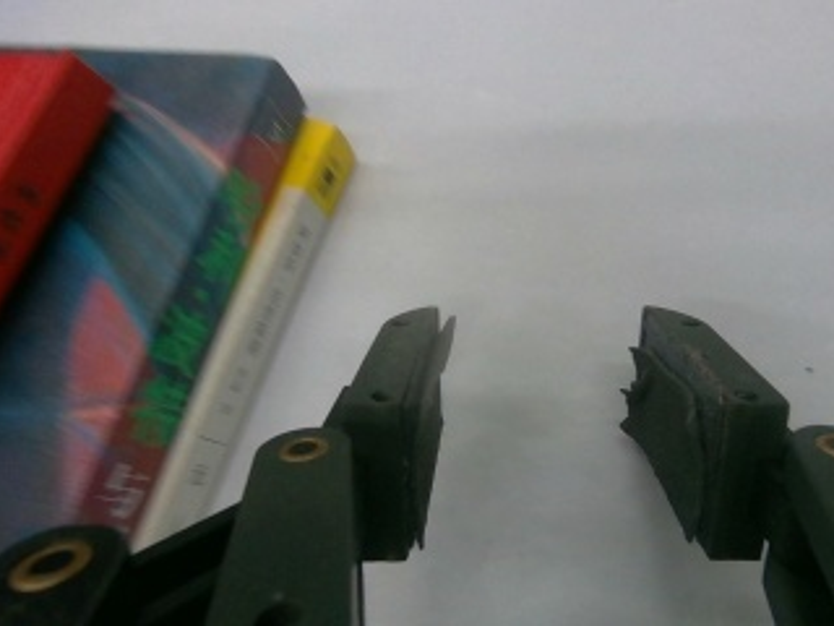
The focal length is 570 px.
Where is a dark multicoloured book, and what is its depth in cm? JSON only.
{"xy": [69, 402], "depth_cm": 10.1}
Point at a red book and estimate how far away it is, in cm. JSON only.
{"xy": [24, 100], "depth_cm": 11.5}
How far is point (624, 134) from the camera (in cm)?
14.1
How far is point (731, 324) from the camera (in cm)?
11.7
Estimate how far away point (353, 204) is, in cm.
14.8
